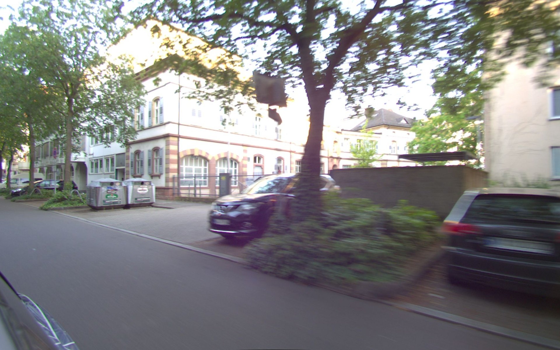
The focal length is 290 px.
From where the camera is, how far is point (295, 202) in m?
6.18

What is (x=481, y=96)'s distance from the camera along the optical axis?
8.29 metres

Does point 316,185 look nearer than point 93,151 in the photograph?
Yes

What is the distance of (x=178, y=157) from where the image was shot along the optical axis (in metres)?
20.5

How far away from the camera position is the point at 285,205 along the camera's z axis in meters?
5.92

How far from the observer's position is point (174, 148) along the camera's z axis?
799 inches

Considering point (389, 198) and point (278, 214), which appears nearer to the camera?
point (278, 214)

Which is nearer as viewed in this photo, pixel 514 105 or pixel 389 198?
pixel 389 198

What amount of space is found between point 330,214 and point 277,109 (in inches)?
88.7

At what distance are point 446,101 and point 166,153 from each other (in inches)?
671

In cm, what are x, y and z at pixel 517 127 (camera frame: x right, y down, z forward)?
(1210, -225, 1454)

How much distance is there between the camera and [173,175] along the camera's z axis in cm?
2024

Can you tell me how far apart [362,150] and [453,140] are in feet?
49.4

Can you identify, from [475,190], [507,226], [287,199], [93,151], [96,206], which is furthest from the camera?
[93,151]

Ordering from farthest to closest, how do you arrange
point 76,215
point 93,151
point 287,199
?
point 93,151, point 76,215, point 287,199

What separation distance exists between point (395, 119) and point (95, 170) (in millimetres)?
42281

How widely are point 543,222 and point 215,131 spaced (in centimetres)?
2156

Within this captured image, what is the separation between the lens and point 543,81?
19.5 feet

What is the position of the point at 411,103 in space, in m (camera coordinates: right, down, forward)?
(4.44, -2.22, 9.49)

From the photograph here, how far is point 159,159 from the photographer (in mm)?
20931

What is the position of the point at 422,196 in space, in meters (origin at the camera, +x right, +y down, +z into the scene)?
(4.89, 0.72, 9.66)

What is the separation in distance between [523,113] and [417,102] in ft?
30.8

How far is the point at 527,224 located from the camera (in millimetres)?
3387
